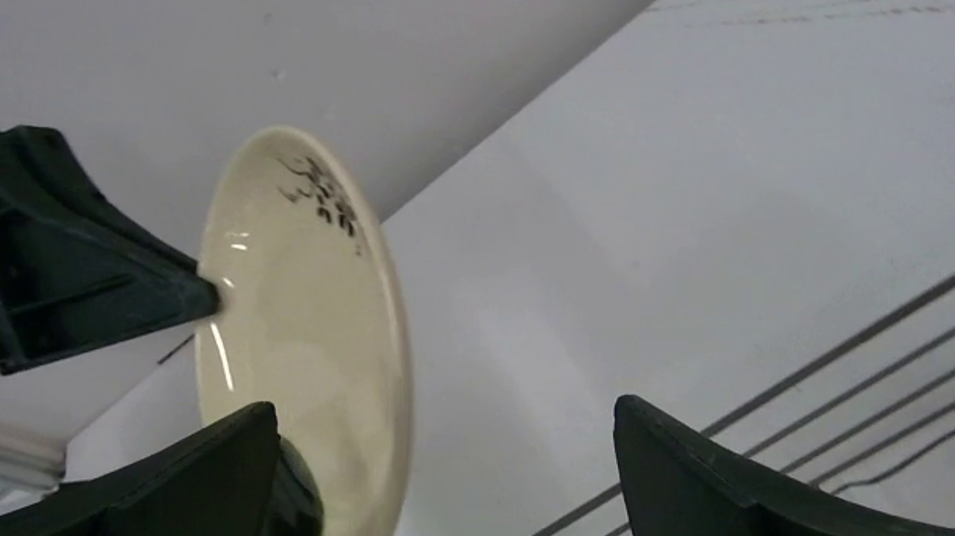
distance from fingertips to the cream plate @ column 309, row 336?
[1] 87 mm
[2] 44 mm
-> [1] 87 mm
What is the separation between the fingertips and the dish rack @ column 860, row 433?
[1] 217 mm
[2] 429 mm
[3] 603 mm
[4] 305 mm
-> [4] 305 mm
